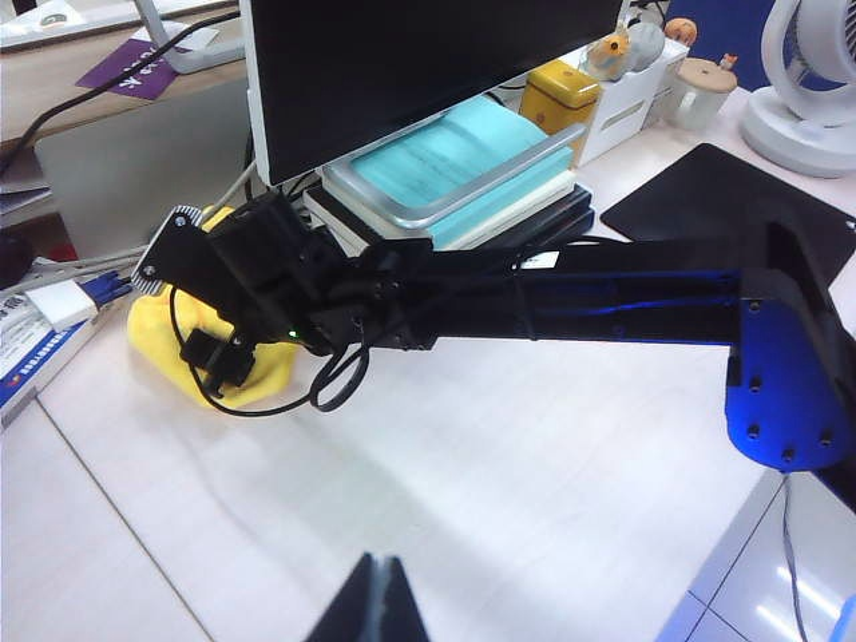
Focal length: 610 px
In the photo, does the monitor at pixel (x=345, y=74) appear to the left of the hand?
yep

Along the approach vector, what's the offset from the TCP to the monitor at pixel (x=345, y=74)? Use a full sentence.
Projected onto the approach axis, the distance from the fingertips to the monitor at pixel (x=345, y=74) comes to 0.438 m.

